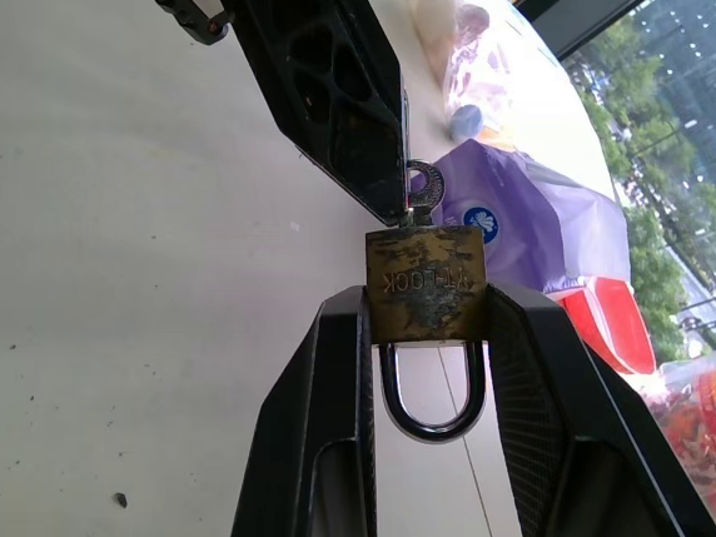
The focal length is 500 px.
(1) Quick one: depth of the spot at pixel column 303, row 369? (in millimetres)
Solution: About 72 millimetres.
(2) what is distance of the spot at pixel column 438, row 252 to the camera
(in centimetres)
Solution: About 9.8 centimetres.
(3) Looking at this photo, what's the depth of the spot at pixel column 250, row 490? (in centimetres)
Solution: About 5.7 centimetres.
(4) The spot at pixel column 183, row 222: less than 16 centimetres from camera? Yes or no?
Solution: No.
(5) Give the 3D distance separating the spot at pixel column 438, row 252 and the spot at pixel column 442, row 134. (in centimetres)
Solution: About 33.2 centimetres.
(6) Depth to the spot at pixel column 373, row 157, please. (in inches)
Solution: About 4.2 inches.
